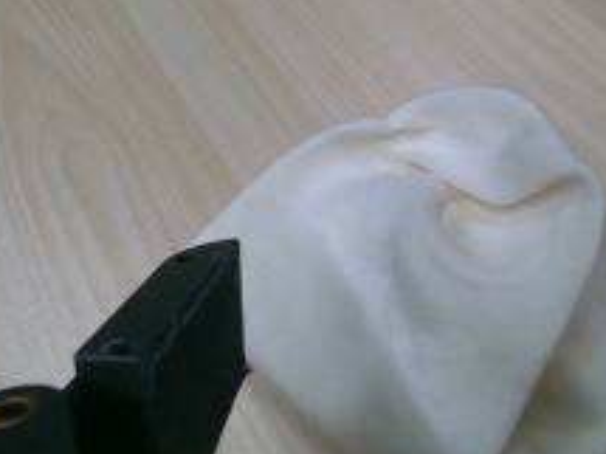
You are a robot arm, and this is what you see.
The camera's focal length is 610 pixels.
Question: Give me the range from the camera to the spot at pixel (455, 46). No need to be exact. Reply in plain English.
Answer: The spot at pixel (455, 46) sits 18 centimetres from the camera.

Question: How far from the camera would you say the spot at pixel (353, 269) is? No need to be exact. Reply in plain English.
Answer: From where the picture was taken, the spot at pixel (353, 269) is about 13 centimetres away.

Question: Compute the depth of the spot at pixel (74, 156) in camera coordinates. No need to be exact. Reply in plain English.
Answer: The depth of the spot at pixel (74, 156) is 19 centimetres.

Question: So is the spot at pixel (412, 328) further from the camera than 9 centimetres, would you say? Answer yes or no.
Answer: yes

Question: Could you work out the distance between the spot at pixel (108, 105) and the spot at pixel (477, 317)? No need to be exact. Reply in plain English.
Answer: The distance separating the spot at pixel (108, 105) and the spot at pixel (477, 317) is roughly 13 centimetres.

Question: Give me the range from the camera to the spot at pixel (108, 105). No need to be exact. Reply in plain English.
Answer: Seen from the camera, the spot at pixel (108, 105) lies at a depth of 19 centimetres.

